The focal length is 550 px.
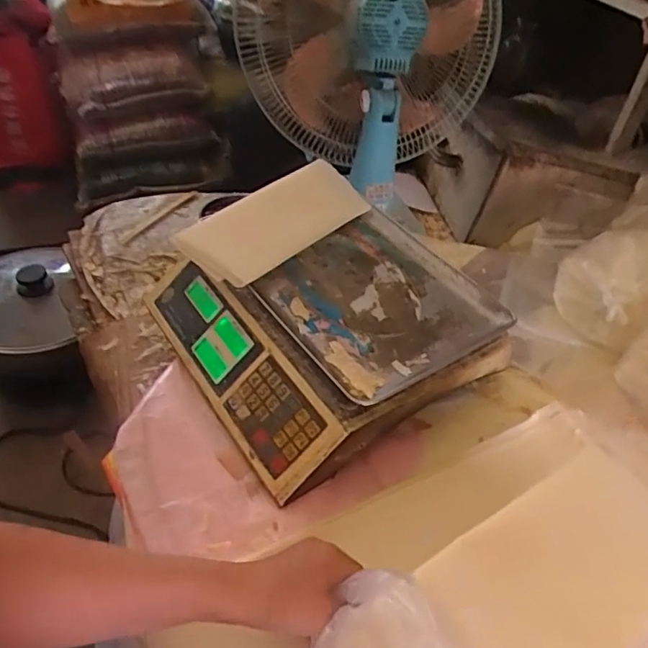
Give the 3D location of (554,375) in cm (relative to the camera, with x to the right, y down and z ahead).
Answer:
(28.9, 6.5, 68.9)

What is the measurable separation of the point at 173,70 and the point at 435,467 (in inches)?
62.39

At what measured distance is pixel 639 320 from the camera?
692 millimetres

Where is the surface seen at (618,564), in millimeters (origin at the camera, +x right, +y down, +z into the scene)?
(216, 177, 404)

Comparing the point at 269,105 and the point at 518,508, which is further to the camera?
the point at 269,105

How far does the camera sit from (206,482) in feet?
1.78

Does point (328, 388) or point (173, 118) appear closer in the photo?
point (328, 388)

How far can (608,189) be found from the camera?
3.222ft

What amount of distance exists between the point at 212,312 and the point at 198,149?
127.8cm

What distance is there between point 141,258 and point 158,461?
46.0 cm

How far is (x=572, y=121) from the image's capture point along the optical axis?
1438mm

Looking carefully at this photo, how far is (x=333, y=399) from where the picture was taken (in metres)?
0.55

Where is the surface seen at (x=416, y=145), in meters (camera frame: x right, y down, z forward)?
(0.163, -0.315, 0.967)

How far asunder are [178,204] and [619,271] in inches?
29.41

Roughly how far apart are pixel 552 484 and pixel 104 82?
1.80 meters

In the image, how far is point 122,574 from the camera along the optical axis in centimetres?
38.0

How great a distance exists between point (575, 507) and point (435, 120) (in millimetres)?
723

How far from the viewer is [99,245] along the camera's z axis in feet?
3.16

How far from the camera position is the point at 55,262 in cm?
127.0

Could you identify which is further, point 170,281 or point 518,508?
point 170,281

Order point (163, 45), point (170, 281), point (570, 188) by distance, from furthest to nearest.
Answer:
point (163, 45)
point (570, 188)
point (170, 281)

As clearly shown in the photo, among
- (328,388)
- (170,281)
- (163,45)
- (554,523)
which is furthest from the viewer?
(163,45)

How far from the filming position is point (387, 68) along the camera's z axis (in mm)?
762
